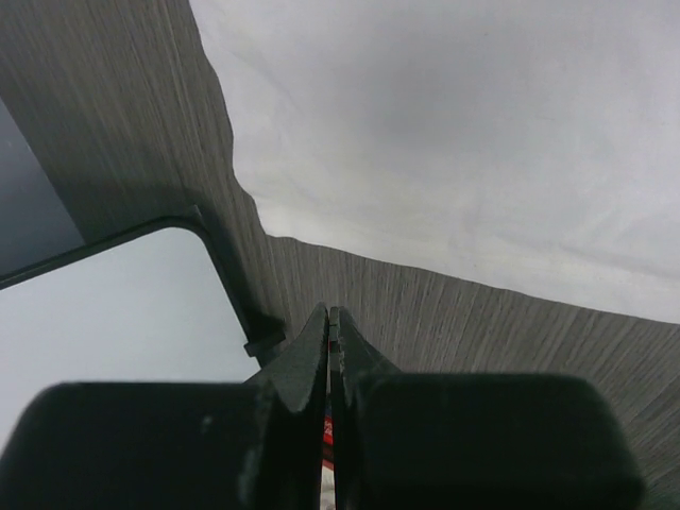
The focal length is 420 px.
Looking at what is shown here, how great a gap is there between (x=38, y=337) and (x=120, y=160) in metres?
0.127

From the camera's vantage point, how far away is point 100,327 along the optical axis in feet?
0.830

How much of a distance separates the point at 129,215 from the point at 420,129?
269 mm

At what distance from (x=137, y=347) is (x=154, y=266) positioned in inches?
2.48

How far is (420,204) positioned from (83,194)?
31.0 cm

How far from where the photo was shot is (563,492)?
0.096 feet

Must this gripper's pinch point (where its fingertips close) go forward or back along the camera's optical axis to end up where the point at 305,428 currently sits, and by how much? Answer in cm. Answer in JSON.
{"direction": "back", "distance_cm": 10.0}

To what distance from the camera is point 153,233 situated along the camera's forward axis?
239 millimetres

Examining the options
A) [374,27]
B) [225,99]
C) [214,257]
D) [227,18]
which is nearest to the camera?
[374,27]

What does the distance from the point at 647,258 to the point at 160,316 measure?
25.9cm

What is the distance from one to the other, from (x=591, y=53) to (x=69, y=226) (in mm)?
442

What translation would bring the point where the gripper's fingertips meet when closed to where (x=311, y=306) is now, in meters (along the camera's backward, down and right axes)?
(-0.135, 0.015, -0.016)

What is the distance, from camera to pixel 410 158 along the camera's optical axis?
0.172 m

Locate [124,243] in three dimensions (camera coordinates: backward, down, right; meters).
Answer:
(-0.234, -0.008, -0.122)

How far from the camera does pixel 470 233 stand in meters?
0.181

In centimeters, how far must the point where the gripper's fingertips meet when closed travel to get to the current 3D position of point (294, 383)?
7.2

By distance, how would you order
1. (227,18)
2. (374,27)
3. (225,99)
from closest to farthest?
(374,27), (227,18), (225,99)

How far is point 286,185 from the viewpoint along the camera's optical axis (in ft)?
0.716

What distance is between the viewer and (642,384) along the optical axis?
0.609ft

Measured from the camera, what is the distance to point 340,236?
224mm

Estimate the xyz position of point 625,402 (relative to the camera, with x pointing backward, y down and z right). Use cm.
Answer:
(-19.7, 6.9, 13.6)

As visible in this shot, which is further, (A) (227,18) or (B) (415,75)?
(A) (227,18)

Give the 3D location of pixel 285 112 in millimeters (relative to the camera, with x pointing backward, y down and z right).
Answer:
(-187, -65, -25)

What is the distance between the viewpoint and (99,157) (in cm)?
30.2

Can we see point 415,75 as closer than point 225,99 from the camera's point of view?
Yes

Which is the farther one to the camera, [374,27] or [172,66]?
[172,66]

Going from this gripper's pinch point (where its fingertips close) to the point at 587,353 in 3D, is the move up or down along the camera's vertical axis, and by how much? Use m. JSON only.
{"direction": "down", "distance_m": 0.026}
